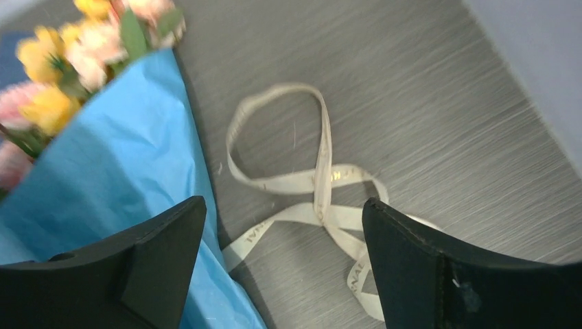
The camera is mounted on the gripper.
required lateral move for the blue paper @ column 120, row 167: left
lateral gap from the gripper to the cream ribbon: right: 5.9 cm
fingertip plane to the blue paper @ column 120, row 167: 10.7 cm
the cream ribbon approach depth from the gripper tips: 8.3 cm
